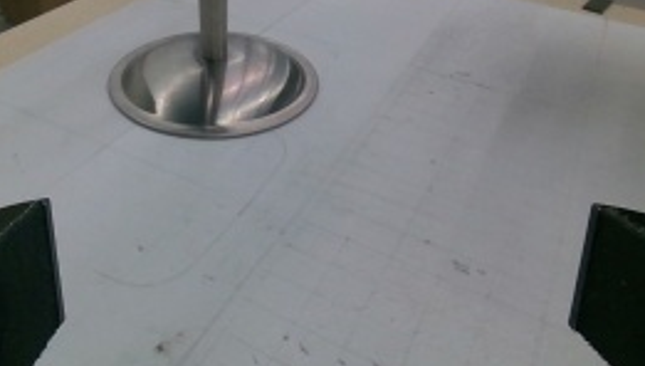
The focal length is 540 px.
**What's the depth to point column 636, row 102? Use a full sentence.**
Relative to the camera, point column 636, row 102 sits at a depth of 41.9 centimeters.

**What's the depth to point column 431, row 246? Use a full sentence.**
Relative to the camera, point column 431, row 246 sits at a depth of 27.9 centimeters.

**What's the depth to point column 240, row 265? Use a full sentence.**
Relative to the camera, point column 240, row 265 sits at a depth of 25.4 centimeters.

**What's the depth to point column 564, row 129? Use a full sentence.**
Relative to the camera, point column 564, row 129 sits at a depth of 37.9 centimeters.

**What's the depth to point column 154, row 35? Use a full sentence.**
Relative to the camera, point column 154, row 35 sits at a depth of 43.2 centimeters.

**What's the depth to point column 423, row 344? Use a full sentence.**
Relative to the camera, point column 423, row 344 sits at a depth of 23.3 centimeters.

